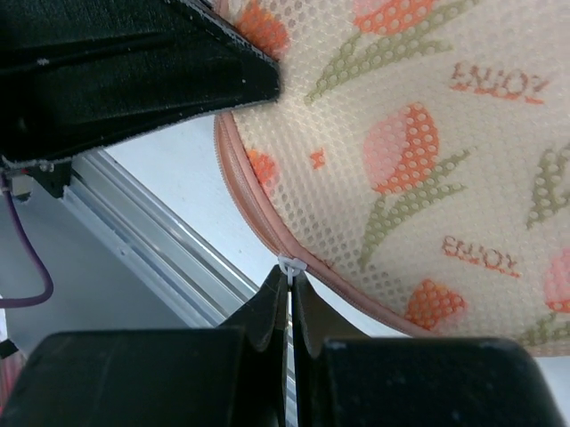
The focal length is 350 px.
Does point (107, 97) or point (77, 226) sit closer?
point (107, 97)

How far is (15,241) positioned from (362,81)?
512 millimetres

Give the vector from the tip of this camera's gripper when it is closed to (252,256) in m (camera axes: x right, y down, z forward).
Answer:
(-0.024, 0.006, 0.093)

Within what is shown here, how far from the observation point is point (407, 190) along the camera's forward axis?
0.109 m

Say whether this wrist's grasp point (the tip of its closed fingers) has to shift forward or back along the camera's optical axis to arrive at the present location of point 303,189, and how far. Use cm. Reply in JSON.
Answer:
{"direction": "back", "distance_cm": 3.0}

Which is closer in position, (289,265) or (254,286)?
(289,265)

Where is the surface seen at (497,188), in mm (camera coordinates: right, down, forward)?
(61, -10, 100)

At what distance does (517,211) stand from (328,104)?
0.065m

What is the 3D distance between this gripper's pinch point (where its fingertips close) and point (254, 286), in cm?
11.0

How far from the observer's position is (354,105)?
0.352ft

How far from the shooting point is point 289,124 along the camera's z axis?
0.381 ft

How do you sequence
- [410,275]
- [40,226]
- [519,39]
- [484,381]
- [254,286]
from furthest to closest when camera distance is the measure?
[40,226] → [254,286] → [410,275] → [519,39] → [484,381]

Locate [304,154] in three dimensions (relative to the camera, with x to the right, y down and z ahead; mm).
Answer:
(5, -23, 117)

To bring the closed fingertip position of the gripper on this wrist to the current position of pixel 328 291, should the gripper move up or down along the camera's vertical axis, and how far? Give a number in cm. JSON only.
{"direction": "down", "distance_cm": 2.4}

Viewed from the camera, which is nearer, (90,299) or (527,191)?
(527,191)

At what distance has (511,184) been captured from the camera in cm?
9.9

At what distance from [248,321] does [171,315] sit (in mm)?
266

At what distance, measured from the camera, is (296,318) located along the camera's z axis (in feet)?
0.279

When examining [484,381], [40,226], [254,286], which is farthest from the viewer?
[40,226]

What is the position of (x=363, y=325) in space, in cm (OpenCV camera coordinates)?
(4.5, 6.1, 20.7)

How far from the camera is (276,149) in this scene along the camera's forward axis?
4.66 inches

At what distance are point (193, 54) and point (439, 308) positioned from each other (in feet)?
0.377

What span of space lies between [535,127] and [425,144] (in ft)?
0.093

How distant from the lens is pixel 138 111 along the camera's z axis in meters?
0.104

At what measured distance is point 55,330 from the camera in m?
0.483

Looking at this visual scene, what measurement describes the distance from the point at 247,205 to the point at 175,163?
0.144 meters

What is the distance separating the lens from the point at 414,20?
0.309 ft
